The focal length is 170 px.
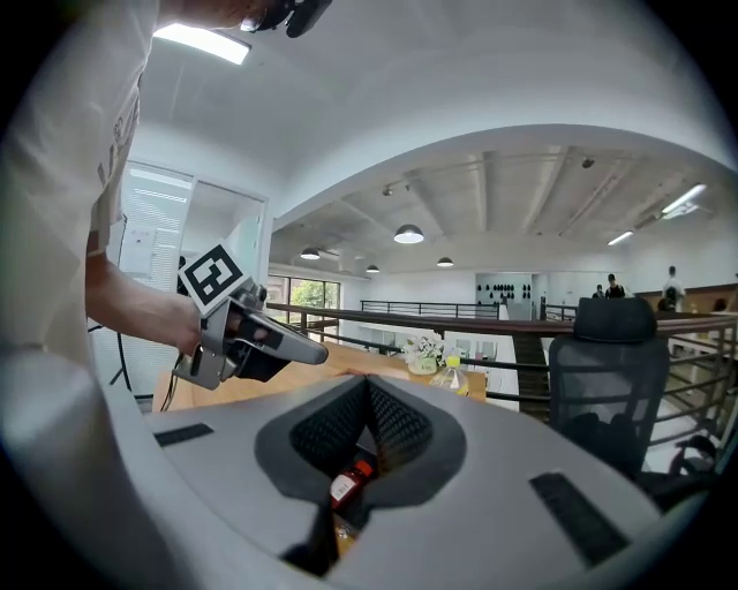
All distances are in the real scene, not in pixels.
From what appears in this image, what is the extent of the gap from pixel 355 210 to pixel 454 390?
174.82 inches

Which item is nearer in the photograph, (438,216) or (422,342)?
(422,342)

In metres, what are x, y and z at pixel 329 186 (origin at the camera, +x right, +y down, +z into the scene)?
(-0.394, -0.985, 1.461)

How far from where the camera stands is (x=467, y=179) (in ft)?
9.630

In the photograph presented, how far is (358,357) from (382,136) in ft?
5.566

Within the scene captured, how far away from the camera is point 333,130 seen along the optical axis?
1.635 m

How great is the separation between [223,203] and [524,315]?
7.981 metres

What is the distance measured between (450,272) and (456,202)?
104.90 inches

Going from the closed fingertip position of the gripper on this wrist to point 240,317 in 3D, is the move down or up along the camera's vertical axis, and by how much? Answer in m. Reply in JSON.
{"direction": "up", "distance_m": 0.025}

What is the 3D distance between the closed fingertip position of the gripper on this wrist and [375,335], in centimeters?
721.3

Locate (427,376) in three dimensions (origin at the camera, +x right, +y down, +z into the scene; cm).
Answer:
(23.6, 36.1, 67.2)

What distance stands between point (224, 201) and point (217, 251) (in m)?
2.355

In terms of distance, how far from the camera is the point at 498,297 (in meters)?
5.353

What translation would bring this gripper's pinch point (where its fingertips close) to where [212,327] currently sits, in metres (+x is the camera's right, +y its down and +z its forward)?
(-0.148, -0.017, 0.026)

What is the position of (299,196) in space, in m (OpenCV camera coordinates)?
(-0.834, -1.096, 1.782)

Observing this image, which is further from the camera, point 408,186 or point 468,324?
point 408,186

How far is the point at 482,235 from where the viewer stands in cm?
507.7

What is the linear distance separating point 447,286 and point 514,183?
3833 millimetres

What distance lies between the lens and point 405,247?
6272 mm

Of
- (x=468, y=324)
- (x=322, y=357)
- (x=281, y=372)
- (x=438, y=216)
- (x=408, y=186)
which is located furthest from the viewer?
(x=438, y=216)

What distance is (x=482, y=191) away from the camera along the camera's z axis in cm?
315.4

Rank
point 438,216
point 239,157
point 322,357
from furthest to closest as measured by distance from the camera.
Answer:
point 438,216, point 239,157, point 322,357

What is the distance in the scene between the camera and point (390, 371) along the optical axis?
0.717 meters

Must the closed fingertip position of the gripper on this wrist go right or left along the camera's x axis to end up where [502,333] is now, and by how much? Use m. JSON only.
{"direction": "right", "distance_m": 0.674}

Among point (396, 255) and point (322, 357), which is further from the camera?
point (396, 255)

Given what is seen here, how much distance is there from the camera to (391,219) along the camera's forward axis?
4.713 m

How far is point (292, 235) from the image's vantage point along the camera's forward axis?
4.886 meters
